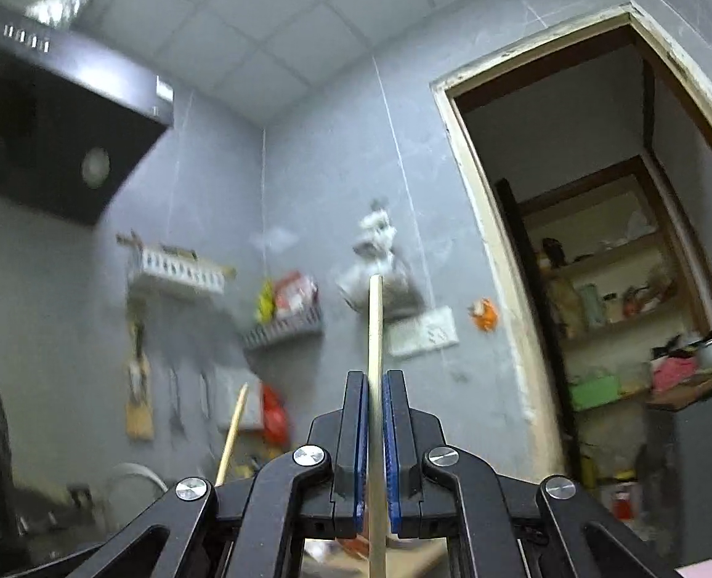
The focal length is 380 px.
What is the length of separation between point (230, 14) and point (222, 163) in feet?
1.866

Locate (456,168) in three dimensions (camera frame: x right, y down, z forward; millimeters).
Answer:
(264, -320, 946)

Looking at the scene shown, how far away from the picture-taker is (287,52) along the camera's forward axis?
1.226 metres

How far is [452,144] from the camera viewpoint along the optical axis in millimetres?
969

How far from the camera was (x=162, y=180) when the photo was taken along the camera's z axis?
1.056m

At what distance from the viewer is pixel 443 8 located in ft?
3.565

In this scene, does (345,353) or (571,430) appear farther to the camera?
(571,430)

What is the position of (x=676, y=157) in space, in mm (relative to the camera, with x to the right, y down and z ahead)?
(1444, -593, 1174)

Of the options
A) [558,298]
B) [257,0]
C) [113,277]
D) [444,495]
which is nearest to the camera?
[444,495]

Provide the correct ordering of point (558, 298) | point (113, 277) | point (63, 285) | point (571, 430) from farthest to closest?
point (558, 298), point (571, 430), point (113, 277), point (63, 285)

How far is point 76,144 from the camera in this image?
1.814ft

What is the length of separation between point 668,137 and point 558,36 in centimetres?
89.7

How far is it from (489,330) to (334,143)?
83.0cm

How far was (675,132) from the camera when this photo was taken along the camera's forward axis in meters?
1.061

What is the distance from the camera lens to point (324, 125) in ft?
4.283

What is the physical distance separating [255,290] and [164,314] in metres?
0.369

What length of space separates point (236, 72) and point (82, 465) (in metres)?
1.415

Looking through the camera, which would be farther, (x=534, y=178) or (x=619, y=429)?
(x=534, y=178)

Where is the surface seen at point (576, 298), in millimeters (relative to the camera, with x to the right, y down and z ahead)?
(1205, 58, 1825)

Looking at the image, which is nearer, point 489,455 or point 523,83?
point 489,455

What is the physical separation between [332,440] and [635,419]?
82.03 inches

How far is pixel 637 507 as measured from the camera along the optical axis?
1105 mm

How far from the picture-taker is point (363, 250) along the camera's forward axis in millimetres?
953
